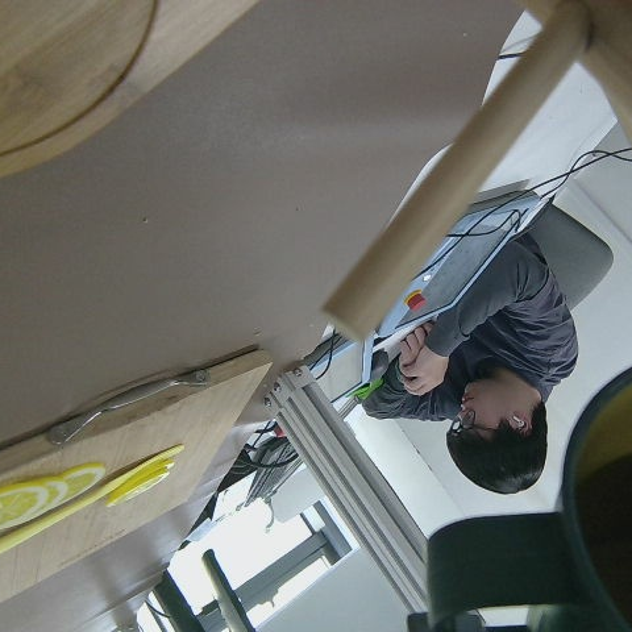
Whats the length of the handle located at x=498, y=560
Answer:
I'd say 1.1 inches.
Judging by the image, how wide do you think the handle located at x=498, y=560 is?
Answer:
About 0.6 inches across.
